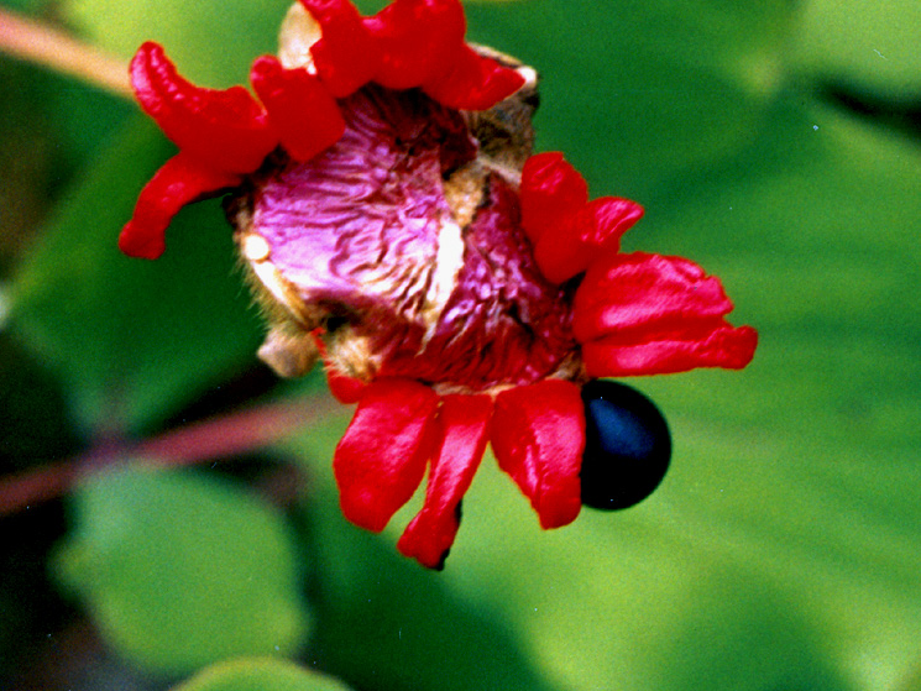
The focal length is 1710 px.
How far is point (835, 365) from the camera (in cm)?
15.2
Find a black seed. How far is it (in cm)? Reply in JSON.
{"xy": [621, 445], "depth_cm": 10.4}
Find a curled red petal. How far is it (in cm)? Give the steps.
Position in the image: (671, 352)
Endpoints: (584, 360), (755, 344)
Size in pixels = √((755 - 584)² + (360 - 344)²) = 172 px
Real size ≈ 1.0 cm
Depth = focal length × real size / size in pixels = 1710 × 1.0 / 172 = 9.9 cm
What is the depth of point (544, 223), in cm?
10.4
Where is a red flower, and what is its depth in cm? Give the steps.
Position in the image: (427, 247)
Endpoints: (155, 45), (580, 504)
Size in pixels = √((580 - 155)² + (504 - 45)²) = 626 px
Real size ≈ 3.8 cm
Depth = focal length × real size / size in pixels = 1710 × 3.8 / 626 = 10.4 cm
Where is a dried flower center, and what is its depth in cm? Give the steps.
Position in the image: (409, 251)
Endpoints: (283, 162), (572, 375)
Size in pixels = √((572 - 283)² + (375 - 162)²) = 359 px
Real size ≈ 2.2 cm
Depth = focal length × real size / size in pixels = 1710 × 2.2 / 359 = 10.5 cm
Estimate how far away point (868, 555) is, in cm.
14.9
